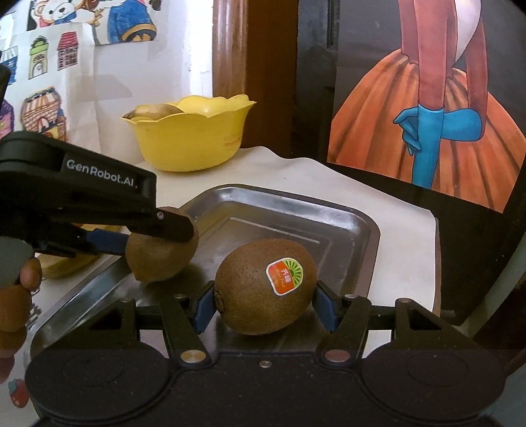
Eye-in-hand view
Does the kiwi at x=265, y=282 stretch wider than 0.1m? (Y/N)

N

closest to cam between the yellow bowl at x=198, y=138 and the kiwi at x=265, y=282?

That would be the kiwi.

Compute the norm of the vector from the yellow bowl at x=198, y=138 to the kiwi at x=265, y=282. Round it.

About 26cm.

